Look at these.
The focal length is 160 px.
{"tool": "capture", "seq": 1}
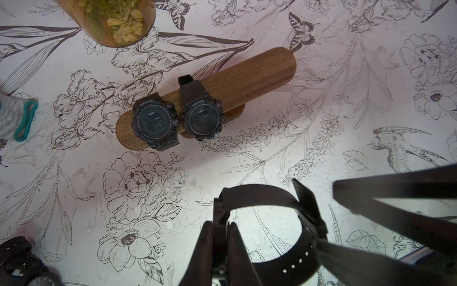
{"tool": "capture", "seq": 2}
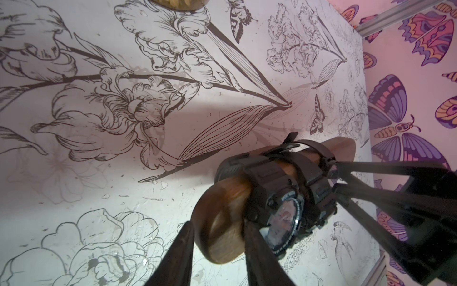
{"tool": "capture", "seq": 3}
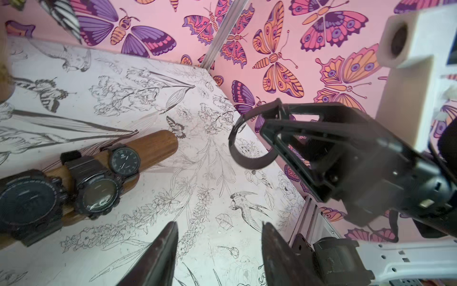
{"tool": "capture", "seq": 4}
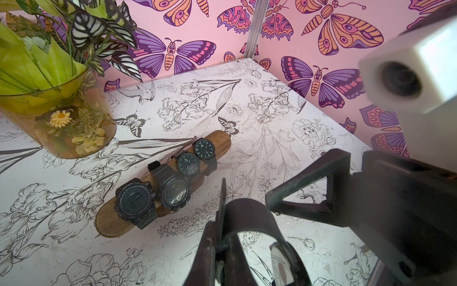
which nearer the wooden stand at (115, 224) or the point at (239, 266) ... The point at (239, 266).
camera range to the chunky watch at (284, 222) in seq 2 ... 0.11 metres.
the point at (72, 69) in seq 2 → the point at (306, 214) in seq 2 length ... 0.22 metres.
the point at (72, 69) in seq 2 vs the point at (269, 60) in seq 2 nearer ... The point at (72, 69) in seq 2.
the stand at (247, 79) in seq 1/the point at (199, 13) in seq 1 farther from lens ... The point at (199, 13) in seq 1.
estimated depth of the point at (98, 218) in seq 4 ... 0.22 metres.
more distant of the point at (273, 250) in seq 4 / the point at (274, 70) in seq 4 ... The point at (274, 70) in seq 4.
